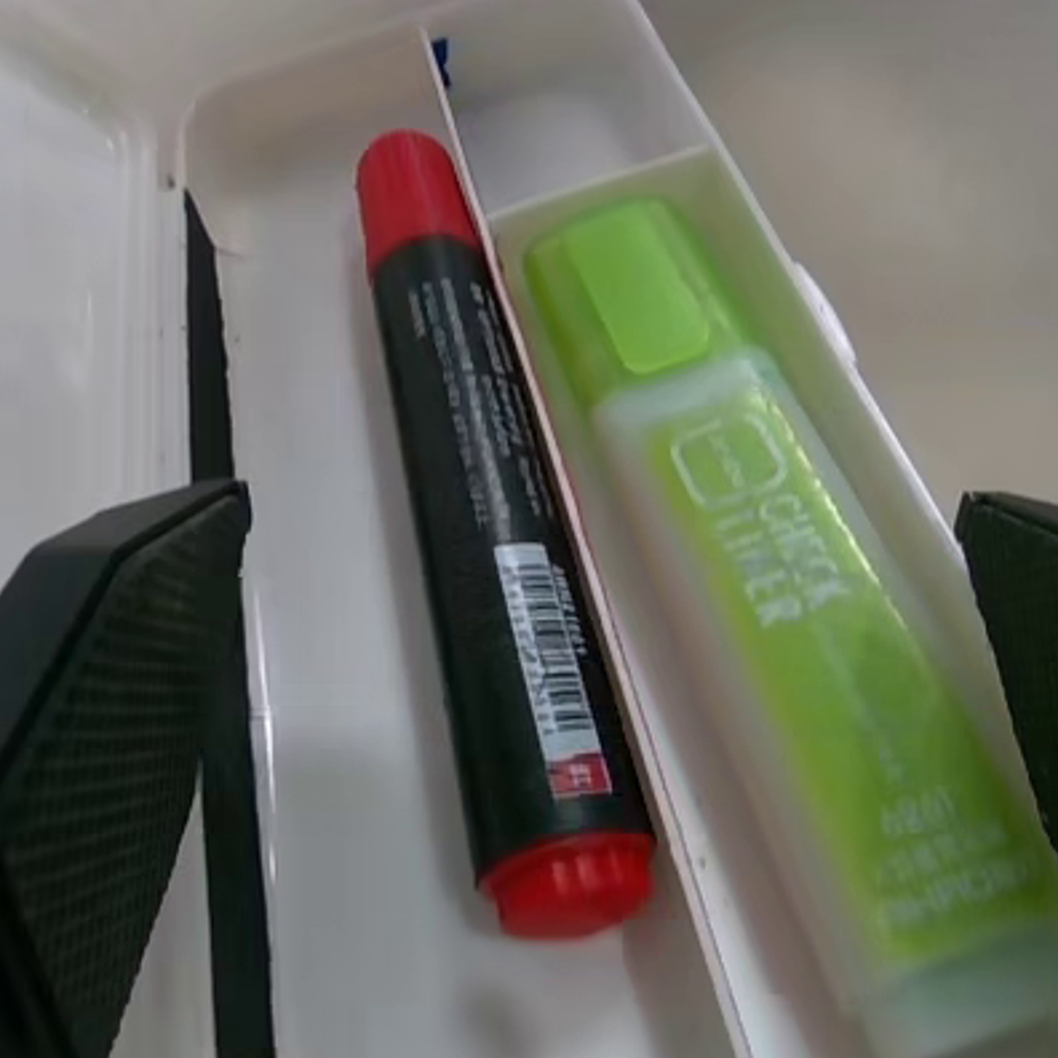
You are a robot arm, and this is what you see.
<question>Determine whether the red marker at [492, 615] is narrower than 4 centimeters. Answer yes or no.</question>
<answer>yes</answer>
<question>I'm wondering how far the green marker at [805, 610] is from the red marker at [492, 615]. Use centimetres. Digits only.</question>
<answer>3</answer>
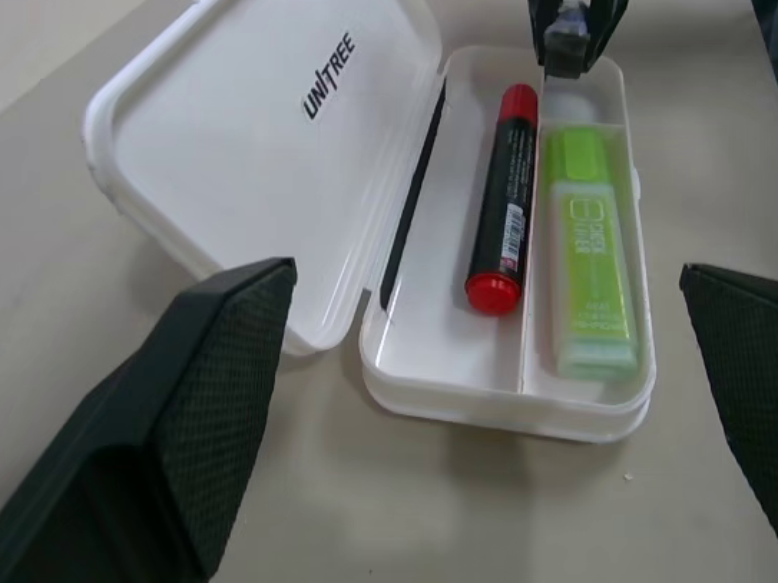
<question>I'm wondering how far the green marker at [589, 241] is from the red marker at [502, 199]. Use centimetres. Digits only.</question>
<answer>3</answer>
